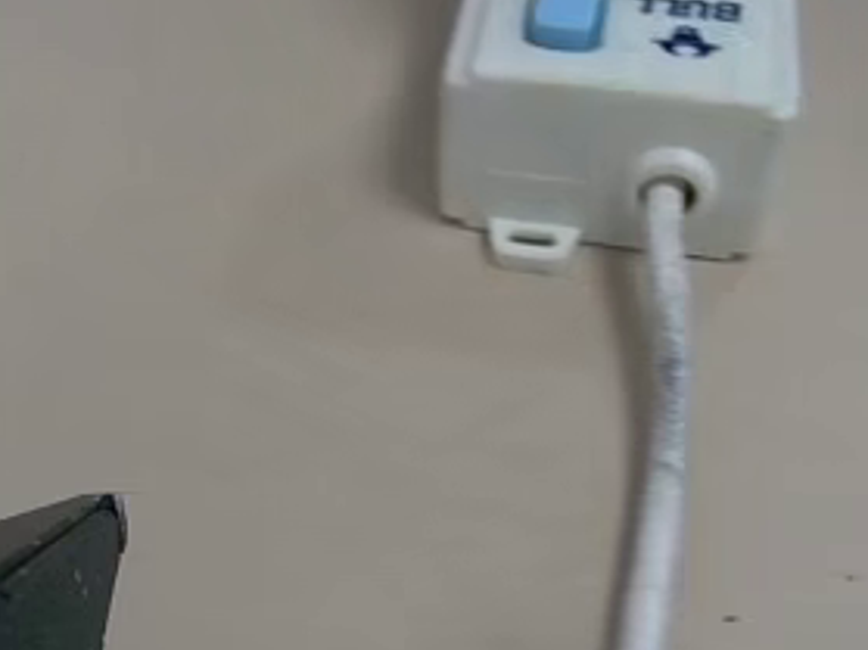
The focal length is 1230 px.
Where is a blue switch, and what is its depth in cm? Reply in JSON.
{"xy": [567, 7], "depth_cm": 19.6}
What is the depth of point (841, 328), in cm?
20.4
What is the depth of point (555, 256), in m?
0.206
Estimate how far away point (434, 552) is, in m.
0.171
